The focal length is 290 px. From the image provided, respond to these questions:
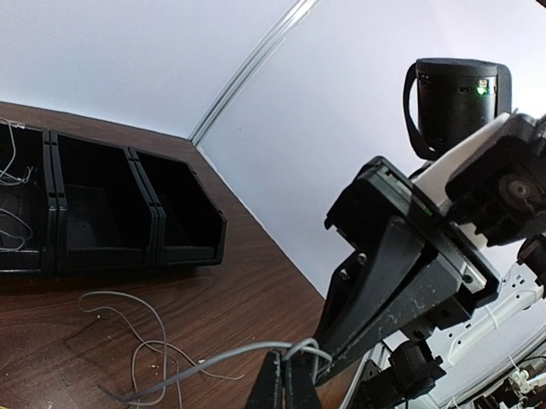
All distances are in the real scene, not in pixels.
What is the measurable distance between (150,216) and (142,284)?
0.087 m

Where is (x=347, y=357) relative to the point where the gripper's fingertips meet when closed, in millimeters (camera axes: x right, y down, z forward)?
(25, 4, 8)

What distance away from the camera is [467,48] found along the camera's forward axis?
1.634 feet

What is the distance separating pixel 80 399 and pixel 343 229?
253 millimetres

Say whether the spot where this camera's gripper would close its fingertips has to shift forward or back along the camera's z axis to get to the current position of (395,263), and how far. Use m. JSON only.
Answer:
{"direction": "forward", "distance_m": 0.020}

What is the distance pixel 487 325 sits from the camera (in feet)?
1.034

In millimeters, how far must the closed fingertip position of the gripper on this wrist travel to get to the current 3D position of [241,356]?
279

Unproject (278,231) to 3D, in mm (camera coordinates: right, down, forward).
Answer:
(-4, 46, 711)

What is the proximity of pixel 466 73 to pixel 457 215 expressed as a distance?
0.095 metres

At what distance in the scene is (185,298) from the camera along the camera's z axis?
349 millimetres

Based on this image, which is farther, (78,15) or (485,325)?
(78,15)

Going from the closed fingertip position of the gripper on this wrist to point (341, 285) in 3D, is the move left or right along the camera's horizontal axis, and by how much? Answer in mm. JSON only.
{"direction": "right", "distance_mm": 33}

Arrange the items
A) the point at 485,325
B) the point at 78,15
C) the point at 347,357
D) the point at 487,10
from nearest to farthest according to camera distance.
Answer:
the point at 347,357 < the point at 485,325 < the point at 78,15 < the point at 487,10

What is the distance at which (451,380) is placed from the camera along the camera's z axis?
52.8cm

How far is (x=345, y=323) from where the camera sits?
0.105m

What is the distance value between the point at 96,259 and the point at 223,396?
0.653 feet

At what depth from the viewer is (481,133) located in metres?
0.089

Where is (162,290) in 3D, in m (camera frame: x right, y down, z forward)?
(-0.148, 0.098, 0.333)

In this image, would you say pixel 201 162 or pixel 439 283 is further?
pixel 201 162

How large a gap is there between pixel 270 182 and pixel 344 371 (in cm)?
47.2

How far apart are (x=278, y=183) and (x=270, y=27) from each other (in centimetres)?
44.5

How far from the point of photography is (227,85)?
29.69 inches

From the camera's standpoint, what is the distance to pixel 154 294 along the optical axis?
12.54 inches

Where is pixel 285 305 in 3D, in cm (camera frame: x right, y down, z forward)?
(0.9, 16.4, 49.0)

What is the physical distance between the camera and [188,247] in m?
0.359

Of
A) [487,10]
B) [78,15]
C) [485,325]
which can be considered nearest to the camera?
[485,325]

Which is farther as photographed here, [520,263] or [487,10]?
[487,10]
